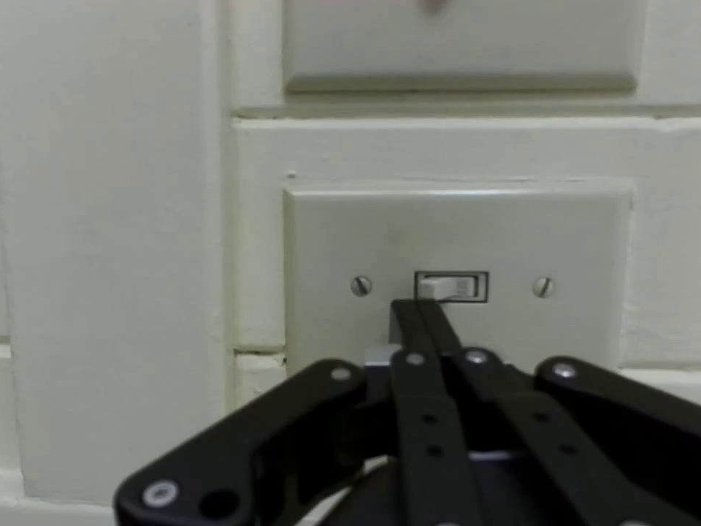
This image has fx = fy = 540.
(1) Camera distance of the white toggle switch at (450, 286)?
Solution: approximately 7.0in
(2) Camera distance of the beige switch plate at (326, 234)?
Solution: approximately 7.0in
(3) Camera distance of the surface at (21, 382)?
Solution: approximately 7.0in
(4) Camera distance of the surface at (420, 463)?
Solution: approximately 3.4in
(5) Camera distance of the surface at (321, 382)?
Solution: approximately 4.6in
(6) Camera distance of the surface at (68, 31)?
Solution: approximately 6.4in
(7) From the camera's point of view, is the surface at (170, 474) more than 2in away? Yes or no?
Solution: yes
(8) Depth reading at the surface at (288, 294)?
Solution: approximately 7.2in
